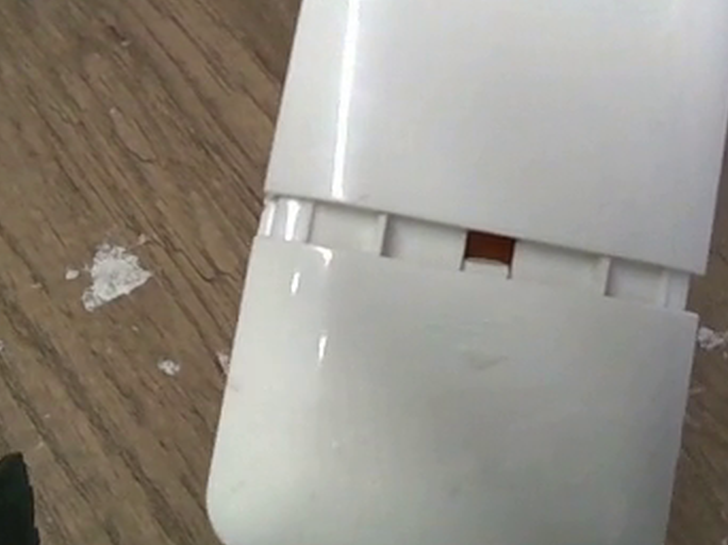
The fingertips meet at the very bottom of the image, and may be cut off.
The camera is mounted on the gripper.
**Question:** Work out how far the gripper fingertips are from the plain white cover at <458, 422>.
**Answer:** 0.013 meters

